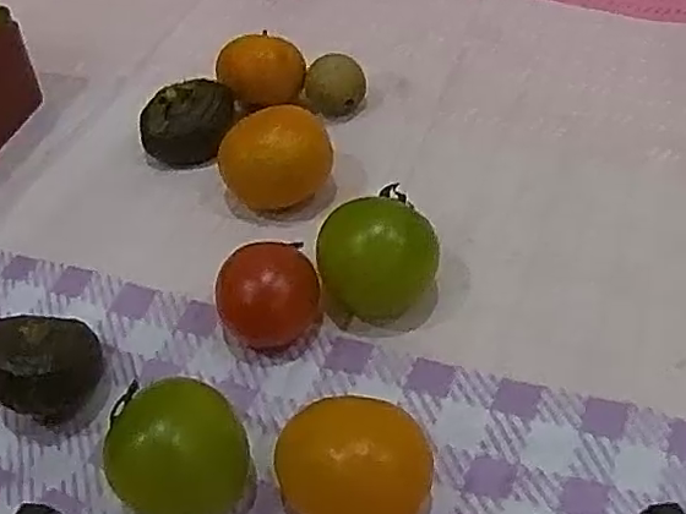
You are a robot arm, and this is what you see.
Prompt: If this photo were flipped top-to-bottom, on which side of centre would the dark brown fruit @ <39, 368> be: left or right?
Response: left

Prompt: Someone sees this photo reflected in a mirror. Which half, left or right, should they look at to find the dark brown fruit @ <39, 368>?
Response: right

Prompt: If the orange fruit @ <355, 466> were turned to face the green tomato @ <178, 452>, would it be facing to the left or right in the photo?
Response: left

Prompt: If you covered the half of the photo that does show the green tomato @ <178, 452>, which half would stay visible, right or left?
Response: right

Prompt: Suppose a haze effect is added that grows stronger toward the bottom of the picture; which of the orange fruit @ <355, 466> or the dark brown fruit @ <39, 368> looks hazier?
Response: the orange fruit

